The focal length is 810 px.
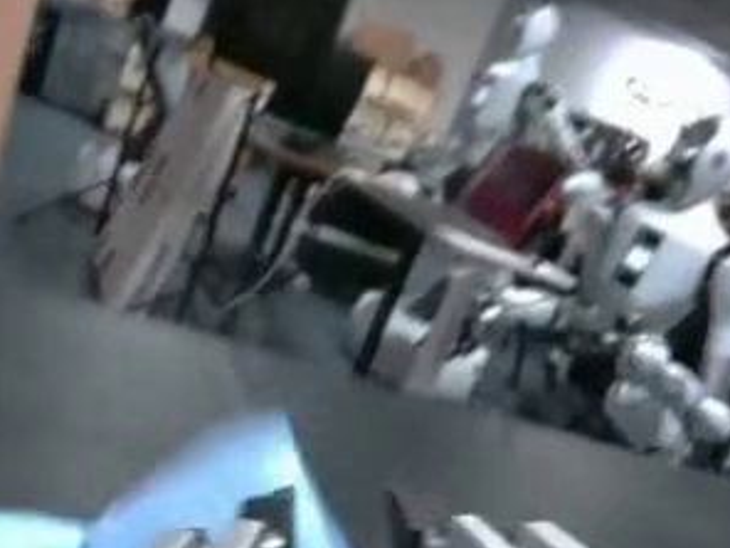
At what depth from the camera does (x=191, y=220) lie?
2540 millimetres

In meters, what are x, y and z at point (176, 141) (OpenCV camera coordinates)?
(-0.651, -0.449, 2.765)

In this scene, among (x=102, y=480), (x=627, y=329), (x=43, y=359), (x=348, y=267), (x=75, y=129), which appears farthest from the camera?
(x=75, y=129)

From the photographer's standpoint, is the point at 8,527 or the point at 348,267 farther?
the point at 348,267

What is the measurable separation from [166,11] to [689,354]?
2.134 meters

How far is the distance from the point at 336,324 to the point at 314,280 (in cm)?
49.3

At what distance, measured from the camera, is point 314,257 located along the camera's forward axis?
13.540 feet

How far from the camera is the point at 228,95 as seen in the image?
243.6 centimetres

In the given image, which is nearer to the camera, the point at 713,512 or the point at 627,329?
the point at 713,512

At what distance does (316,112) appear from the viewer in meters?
3.474

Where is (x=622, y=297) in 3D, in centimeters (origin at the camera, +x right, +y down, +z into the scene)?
(63.9, 6.1, 206.3)

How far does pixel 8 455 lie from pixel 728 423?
1.857m

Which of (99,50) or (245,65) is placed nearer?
(245,65)

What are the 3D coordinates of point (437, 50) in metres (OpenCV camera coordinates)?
(0.564, -1.765, 6.584)

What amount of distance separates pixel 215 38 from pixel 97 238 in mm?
1446

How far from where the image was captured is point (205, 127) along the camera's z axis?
251.7 cm

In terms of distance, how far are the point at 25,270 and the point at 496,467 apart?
2.538 metres

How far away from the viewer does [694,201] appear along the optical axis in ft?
6.680

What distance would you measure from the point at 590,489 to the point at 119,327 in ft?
1.310

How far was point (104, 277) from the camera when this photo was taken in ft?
9.408

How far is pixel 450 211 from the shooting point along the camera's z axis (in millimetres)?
2056

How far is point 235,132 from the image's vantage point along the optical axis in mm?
2439

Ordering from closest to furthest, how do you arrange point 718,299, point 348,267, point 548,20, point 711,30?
point 718,299 → point 548,20 → point 348,267 → point 711,30
